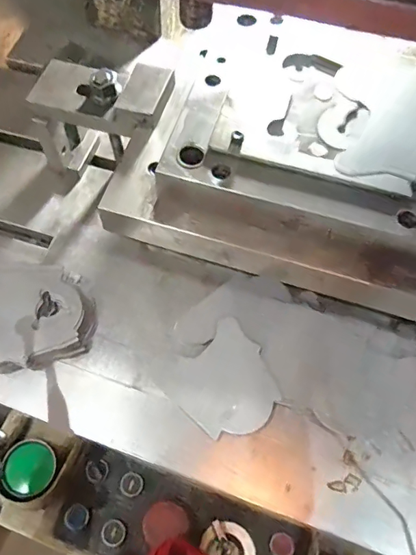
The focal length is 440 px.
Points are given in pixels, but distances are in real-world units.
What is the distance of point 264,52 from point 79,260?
349mm

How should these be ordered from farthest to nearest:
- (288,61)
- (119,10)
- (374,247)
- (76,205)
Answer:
(119,10) → (76,205) → (288,61) → (374,247)

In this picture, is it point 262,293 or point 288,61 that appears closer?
point 288,61

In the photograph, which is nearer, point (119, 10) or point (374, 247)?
point (374, 247)

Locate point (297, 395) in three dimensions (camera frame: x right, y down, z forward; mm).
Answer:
(105, 142, 543)

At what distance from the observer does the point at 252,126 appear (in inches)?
18.70

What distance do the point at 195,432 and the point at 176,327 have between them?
0.442 feet

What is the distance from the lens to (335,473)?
1.712ft

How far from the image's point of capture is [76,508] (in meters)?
0.544

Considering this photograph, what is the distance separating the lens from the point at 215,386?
54.8cm

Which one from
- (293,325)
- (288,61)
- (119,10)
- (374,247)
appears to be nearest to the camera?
(374,247)

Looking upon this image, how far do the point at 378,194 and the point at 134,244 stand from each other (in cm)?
33.0

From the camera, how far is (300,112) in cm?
49.1

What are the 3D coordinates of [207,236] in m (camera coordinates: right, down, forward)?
(-0.002, -0.045, 0.488)

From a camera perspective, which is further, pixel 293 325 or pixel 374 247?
pixel 293 325

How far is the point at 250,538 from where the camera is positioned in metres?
0.549

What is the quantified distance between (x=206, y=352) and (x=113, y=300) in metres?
0.146

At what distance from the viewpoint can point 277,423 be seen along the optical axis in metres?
0.536

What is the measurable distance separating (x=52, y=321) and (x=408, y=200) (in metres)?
0.417

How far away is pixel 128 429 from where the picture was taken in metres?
0.522

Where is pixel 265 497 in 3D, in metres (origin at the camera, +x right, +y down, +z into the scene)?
(0.064, 0.252, 0.512)

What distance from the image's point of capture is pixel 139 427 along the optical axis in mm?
525
